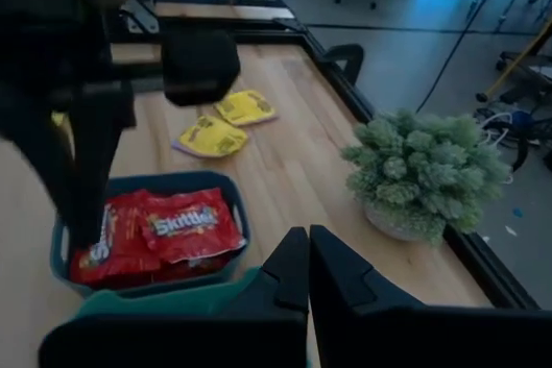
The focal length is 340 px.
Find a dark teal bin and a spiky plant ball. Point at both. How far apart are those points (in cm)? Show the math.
Dark teal bin: at (173, 184), depth ~ 32.9 cm
Spiky plant ball: at (426, 176), depth ~ 30.3 cm
Difference in the image plane ~ 23.2 cm
Depth difference = 32.9 - 30.3 = 2.6 cm
Total distance = sqrt(difference in the image plane**2 + depth difference**2) = sqrt(23.2**2 + 2.6**2) = 23.3 cm
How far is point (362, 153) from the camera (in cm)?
34.3
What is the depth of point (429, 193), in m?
0.307
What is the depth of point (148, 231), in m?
0.278
